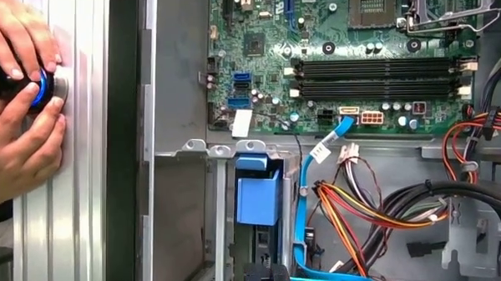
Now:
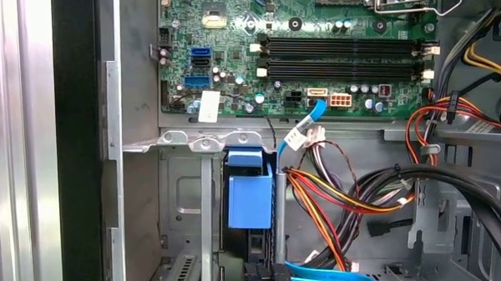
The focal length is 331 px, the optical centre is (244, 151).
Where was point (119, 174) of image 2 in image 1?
[151, 172]
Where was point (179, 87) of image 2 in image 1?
[222, 108]
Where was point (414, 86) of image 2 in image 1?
[453, 102]
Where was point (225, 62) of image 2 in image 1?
[263, 85]
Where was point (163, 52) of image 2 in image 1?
[209, 78]
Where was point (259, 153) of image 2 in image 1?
[263, 159]
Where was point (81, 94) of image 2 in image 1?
[125, 110]
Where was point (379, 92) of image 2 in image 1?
[413, 110]
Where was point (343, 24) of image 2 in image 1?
[375, 46]
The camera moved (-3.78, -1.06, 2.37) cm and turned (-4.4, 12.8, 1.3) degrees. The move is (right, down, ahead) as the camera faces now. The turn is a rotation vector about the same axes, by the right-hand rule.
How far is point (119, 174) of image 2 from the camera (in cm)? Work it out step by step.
Match in image 1: (151, 172)
Lens distortion: small
Without the rotation = (151, 172) rotated by (4.4, -12.8, -1.3) degrees = (65, 150)
Shift in x = 65 - 119 = -54 px
Pixels from centre = 65 - 244 = -179 px
Depth = (focal length * move right - pixels from centre * move ahead) / shift = (331 * (-3.78) - (-179) * 2.37) / (-54) = (-1251.18 - (-424.23)) / (-54) = -826.95 / (-54) = 15.3 cm
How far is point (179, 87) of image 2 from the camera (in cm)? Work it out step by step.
Match in image 1: (222, 108)
Lens distortion: small
Without the rotation = (222, 108) rotated by (4.4, -12.8, -1.3) degrees = (143, 81)
Shift in x = 143 - 179 = -36 px
Pixels from centre = 143 - 244 = -101 px
Depth = (focal length * move right - pixels from centre * move ahead) / shift = (331 * (-3.78) - (-101) * 2.37) / (-36) = (-1251.18 - (-239.37)) / (-36) = -1011.81 / (-36) = 28.1 cm
